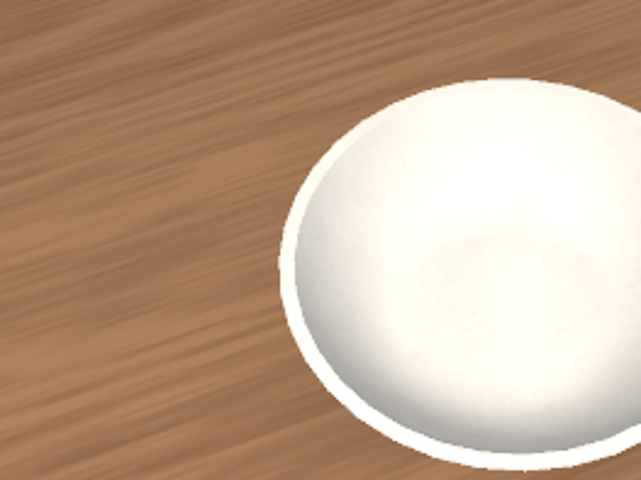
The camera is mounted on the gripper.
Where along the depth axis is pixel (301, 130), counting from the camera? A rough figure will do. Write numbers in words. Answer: Ten inches
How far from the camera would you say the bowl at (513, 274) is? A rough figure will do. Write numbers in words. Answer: Eight inches
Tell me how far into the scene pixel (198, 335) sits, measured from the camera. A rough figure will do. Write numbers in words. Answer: Nine inches
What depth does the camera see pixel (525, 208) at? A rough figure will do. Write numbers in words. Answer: Nine inches
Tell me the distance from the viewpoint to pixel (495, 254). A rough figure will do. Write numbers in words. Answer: Nine inches
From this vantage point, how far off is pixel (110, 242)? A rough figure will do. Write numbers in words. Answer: Nine inches
